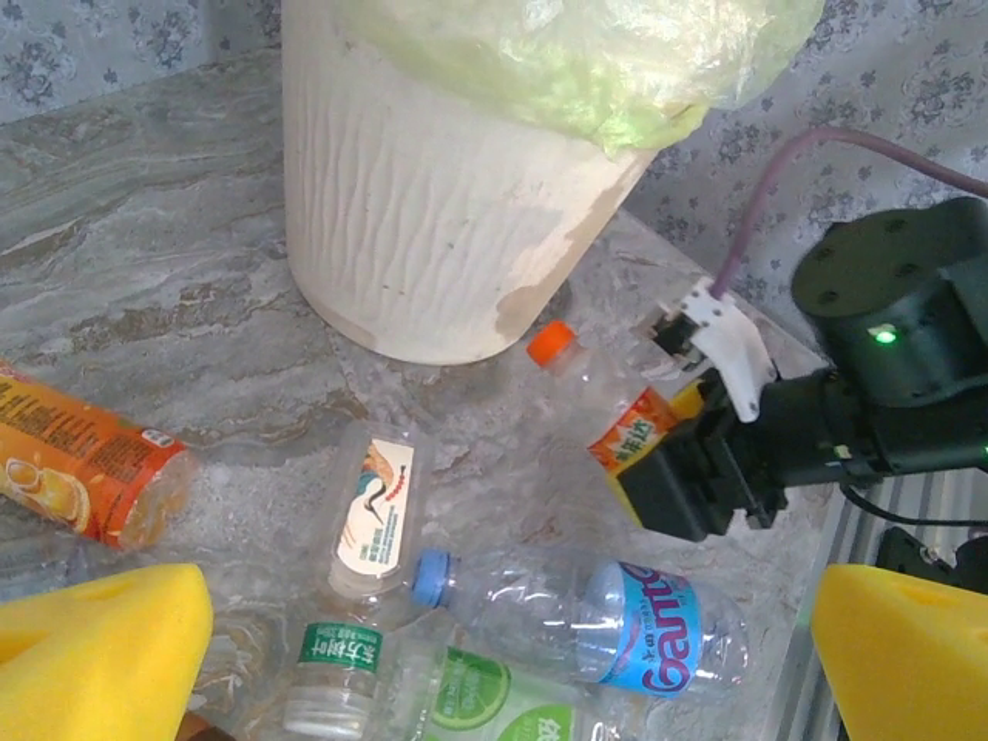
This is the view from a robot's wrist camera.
<question>If the orange-filled bottle located at (94, 471) were moved to the opposite side of the gripper, would it then be to the right of the gripper from the camera's view?</question>
<answer>Yes</answer>
<question>Is it false that the orange-filled bottle located at (94, 471) sits right of the photo's centre?</question>
<answer>Yes</answer>
<question>If the screen darkens row by row starting at the top, which of the orange-filled bottle located at (94, 471) or the blue-capped bottle located at (578, 616) goes dark first?</question>
<answer>The orange-filled bottle</answer>
